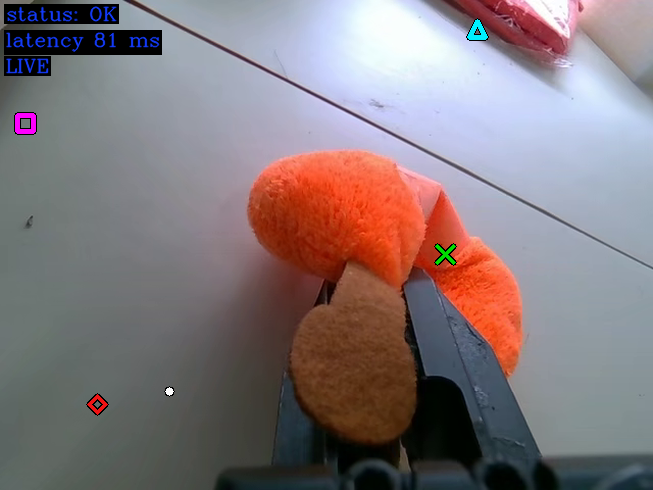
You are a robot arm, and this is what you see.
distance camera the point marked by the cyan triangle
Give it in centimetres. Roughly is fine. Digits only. 30
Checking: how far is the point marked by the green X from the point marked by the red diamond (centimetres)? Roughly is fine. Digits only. 9
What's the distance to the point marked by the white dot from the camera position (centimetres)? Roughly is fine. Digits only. 9
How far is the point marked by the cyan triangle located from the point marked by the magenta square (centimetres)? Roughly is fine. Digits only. 30
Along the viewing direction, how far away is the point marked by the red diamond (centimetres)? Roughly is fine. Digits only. 9
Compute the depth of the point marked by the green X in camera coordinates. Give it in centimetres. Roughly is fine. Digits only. 11
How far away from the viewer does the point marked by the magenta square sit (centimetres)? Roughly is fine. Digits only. 11
